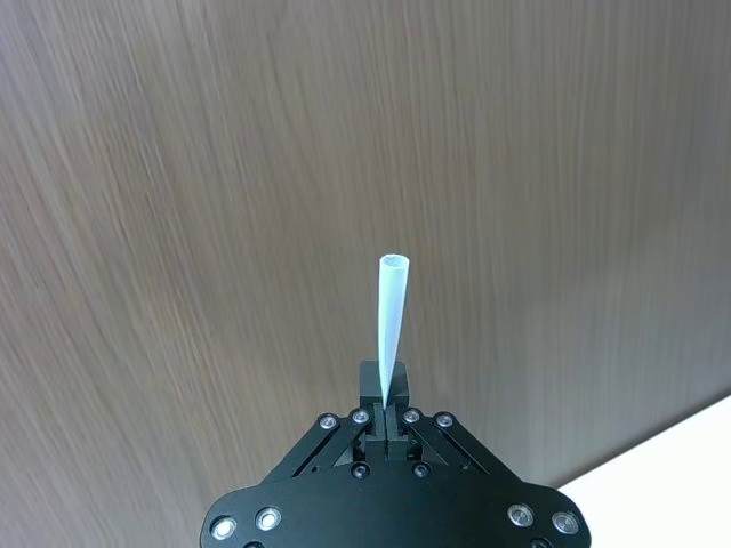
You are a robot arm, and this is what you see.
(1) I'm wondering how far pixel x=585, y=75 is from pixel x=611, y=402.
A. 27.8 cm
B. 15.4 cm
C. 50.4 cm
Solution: A
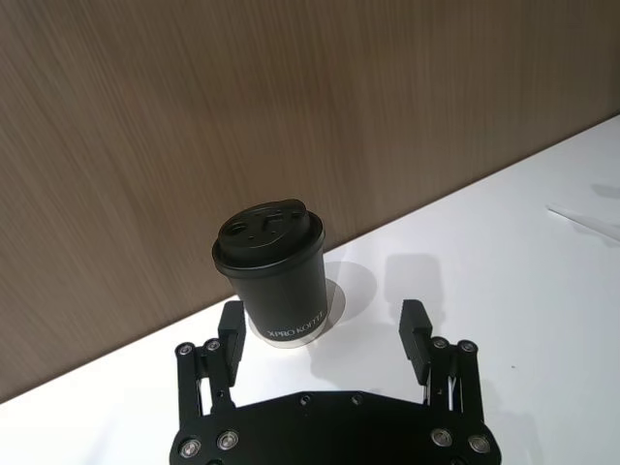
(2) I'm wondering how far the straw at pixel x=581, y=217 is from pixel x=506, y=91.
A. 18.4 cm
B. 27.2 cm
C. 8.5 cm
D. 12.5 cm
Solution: A
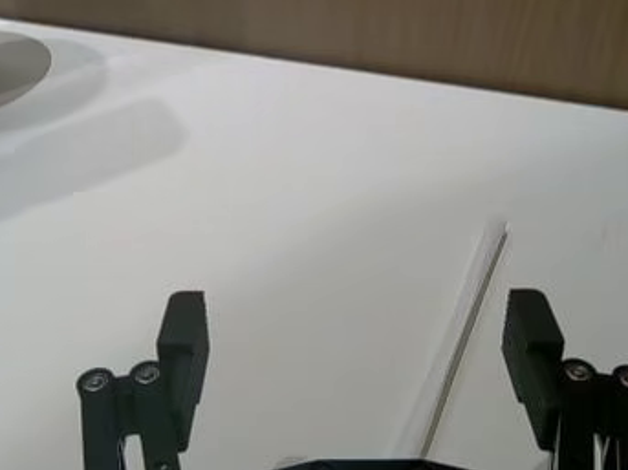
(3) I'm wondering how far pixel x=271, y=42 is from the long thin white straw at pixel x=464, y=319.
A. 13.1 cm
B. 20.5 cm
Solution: B
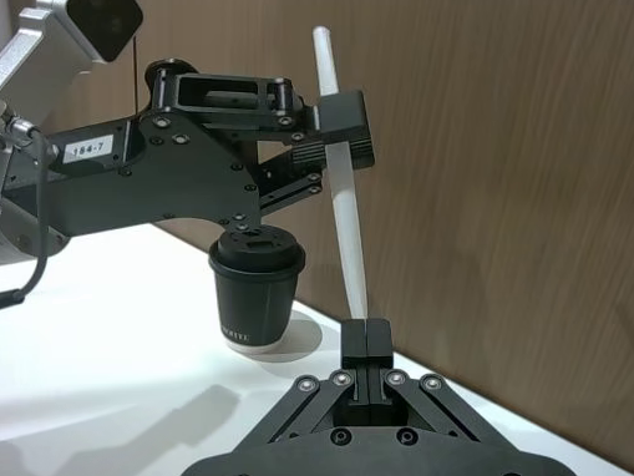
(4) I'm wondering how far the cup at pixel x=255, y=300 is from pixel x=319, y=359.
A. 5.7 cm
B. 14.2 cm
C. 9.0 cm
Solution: C
